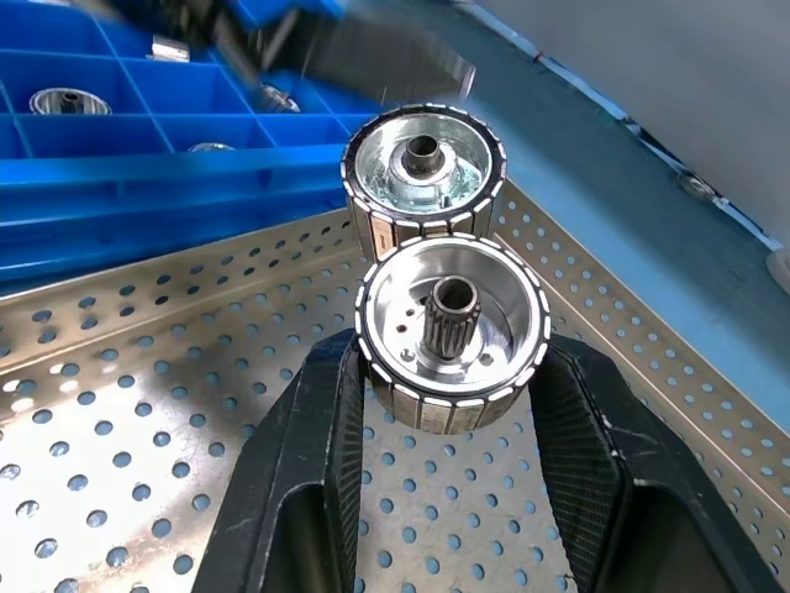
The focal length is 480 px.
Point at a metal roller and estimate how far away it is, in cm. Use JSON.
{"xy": [452, 332], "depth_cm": 8.5}
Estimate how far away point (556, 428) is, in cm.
8.1
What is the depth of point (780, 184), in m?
0.538
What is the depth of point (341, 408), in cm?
7.1
